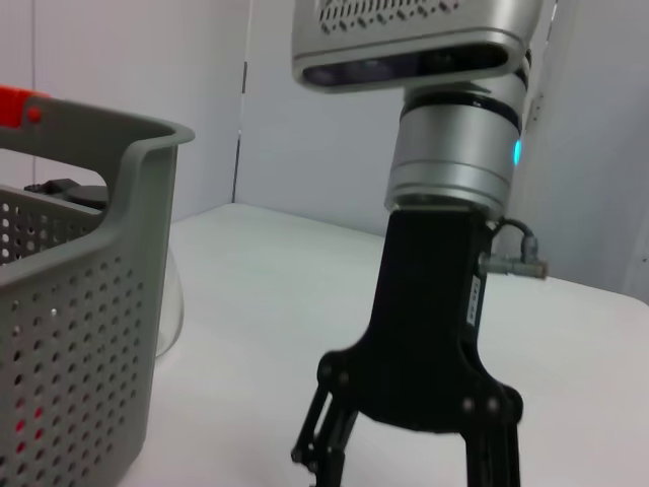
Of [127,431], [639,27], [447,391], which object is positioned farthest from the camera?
[639,27]

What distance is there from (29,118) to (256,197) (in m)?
0.566

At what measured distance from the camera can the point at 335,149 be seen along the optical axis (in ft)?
2.888

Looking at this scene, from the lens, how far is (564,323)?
2.153ft

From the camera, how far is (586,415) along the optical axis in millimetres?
482

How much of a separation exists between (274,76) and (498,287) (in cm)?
42.4

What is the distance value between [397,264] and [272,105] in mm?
665

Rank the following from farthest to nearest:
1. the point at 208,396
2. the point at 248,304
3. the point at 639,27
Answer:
the point at 639,27, the point at 248,304, the point at 208,396

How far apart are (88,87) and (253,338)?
11.74 inches

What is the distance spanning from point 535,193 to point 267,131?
1.259 ft

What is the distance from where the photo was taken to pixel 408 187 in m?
0.269

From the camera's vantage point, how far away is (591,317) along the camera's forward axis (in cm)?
68.8

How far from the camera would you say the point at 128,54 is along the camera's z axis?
64.9 centimetres

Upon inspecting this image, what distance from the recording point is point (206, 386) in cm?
44.4

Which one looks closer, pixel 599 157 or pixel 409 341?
pixel 409 341

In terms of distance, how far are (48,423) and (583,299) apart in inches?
25.20

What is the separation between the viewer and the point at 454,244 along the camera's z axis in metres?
0.257

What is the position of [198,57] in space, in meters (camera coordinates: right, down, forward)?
(-0.148, -0.237, 0.772)

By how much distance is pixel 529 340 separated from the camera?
1.977ft

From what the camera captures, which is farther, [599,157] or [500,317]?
[599,157]

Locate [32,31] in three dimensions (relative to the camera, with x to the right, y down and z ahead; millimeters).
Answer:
(-241, -183, 528)

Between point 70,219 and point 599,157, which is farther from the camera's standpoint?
point 599,157

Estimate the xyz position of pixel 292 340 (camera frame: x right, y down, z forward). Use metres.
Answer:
(-0.022, 0.080, 0.530)
